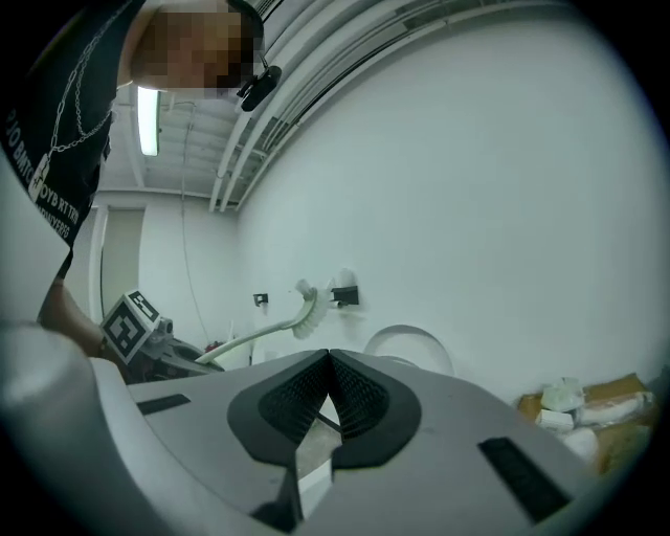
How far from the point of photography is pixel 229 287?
2130 mm

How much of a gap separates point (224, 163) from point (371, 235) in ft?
5.77

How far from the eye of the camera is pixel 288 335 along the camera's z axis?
1.23 m

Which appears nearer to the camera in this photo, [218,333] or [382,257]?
[382,257]

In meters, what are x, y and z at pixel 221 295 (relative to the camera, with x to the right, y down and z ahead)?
(-1.642, 0.379, 2.026)

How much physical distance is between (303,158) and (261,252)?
99.9cm

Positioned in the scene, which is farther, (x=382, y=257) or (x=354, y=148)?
(x=354, y=148)

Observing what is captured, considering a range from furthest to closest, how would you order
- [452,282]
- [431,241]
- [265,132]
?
[265,132] > [431,241] > [452,282]

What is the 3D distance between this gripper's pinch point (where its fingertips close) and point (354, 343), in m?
0.76

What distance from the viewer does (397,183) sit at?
0.61 m

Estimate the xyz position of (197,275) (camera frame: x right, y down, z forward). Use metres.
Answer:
(-1.942, 0.087, 1.855)

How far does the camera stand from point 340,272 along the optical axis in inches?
30.25

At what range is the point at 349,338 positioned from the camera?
806mm

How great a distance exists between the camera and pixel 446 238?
1.622ft

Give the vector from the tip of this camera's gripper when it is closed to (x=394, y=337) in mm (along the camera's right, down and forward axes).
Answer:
(209, 176, 389)

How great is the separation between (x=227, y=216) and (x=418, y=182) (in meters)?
2.80

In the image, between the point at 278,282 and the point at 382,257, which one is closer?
the point at 382,257

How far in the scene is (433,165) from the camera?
0.50 meters

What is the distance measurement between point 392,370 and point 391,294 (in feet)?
2.01

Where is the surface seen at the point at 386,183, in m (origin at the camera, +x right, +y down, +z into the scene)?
(0.236, -0.387, 0.647)

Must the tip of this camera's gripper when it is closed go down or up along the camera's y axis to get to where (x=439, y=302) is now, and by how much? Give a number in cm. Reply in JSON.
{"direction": "down", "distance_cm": 6.4}

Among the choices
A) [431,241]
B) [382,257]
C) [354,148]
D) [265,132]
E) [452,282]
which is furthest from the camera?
[265,132]

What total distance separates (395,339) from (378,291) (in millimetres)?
243

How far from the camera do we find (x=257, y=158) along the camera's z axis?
167.3cm

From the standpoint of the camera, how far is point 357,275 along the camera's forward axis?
770 millimetres

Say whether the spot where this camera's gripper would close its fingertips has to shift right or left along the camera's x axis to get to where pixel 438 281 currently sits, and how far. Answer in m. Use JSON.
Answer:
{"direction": "right", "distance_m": 0.383}

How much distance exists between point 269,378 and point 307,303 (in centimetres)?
21.6
